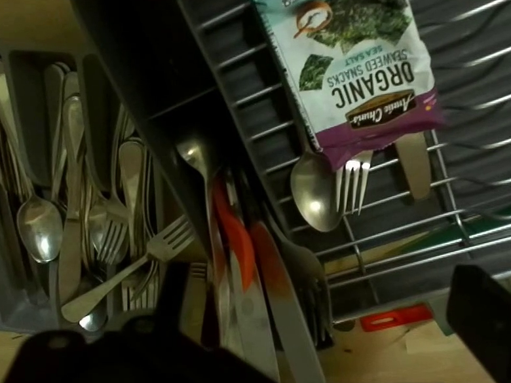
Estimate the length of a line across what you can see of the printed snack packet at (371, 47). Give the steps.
Real span ≈ 8.3 cm
Edge pixels: (288, 82), (416, 29)
Span in pixels = √((416 - 288)² + (82 - 29)²) = 139 px
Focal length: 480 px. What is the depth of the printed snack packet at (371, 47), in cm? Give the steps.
Depth = focal length × real span / span in pixels = 480 × 8.3 / 139 = 28.7 cm
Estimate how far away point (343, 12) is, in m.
0.29
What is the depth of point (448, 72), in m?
0.36
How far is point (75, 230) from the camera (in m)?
0.48
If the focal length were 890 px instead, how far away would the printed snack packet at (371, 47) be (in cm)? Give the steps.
Depth = focal length × real span / span in pixels = 890 × 8.3 / 139 = 53.1 cm
